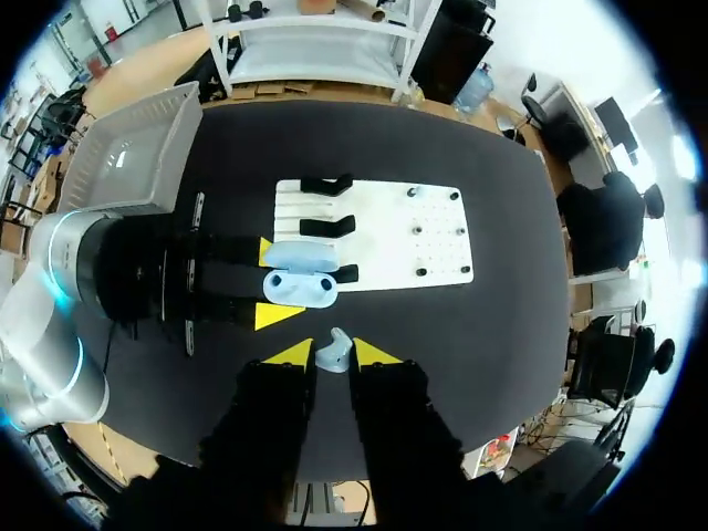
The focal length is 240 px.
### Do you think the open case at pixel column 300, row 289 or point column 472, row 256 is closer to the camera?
The open case at pixel column 300, row 289.

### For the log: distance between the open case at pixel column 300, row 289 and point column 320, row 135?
11.6 inches.

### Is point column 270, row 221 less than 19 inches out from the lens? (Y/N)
Y.

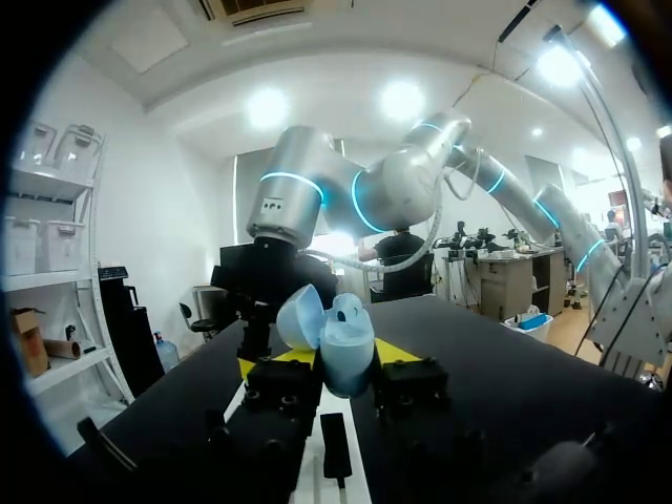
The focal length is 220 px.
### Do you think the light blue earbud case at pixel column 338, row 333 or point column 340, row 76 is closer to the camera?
The light blue earbud case at pixel column 338, row 333.

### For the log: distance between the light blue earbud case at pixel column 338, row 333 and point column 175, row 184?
102.4 inches.

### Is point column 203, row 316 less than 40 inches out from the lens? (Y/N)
N.

